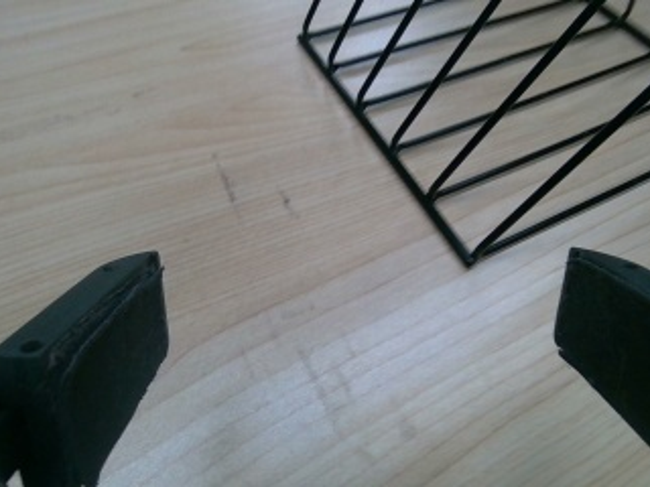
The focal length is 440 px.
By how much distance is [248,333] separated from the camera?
0.530 feet

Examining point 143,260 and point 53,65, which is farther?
point 53,65

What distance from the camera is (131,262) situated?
0.082 metres

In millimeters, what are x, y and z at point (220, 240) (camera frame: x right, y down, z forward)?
(-43, -1, 181)

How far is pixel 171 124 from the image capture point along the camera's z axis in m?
0.211

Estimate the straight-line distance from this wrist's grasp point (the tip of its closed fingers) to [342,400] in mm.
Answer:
60

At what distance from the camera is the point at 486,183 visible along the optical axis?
20.4 cm

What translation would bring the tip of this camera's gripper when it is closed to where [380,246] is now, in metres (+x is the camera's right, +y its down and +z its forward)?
(0.016, -0.006, 0.070)

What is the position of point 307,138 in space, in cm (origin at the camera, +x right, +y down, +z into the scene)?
(-0.8, -5.0, 21.1)

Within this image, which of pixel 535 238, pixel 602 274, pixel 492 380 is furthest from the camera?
pixel 535 238

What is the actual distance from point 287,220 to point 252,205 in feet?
0.055

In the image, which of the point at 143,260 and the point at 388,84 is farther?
the point at 388,84

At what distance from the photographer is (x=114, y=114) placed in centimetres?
21.2

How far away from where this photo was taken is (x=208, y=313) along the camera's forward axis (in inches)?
6.48

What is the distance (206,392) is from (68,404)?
9.5 cm

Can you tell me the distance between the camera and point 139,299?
7.9 cm

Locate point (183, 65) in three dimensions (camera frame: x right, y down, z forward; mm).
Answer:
(-75, -95, 232)

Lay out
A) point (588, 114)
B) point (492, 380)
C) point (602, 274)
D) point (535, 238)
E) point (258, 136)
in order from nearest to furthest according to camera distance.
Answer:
point (602, 274)
point (492, 380)
point (535, 238)
point (258, 136)
point (588, 114)

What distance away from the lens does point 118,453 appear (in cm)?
13.9

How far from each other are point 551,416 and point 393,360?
0.186ft

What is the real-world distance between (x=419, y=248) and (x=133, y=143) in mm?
139

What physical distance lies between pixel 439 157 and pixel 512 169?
0.114 feet

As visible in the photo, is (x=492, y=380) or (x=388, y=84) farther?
(x=388, y=84)

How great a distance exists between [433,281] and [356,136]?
0.267ft

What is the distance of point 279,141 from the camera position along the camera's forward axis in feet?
0.688

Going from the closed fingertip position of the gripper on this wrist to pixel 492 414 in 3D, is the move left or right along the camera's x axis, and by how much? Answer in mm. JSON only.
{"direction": "right", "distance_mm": 50}

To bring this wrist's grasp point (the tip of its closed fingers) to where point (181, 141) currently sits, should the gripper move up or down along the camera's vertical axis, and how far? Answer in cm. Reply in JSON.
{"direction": "up", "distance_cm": 5.6}
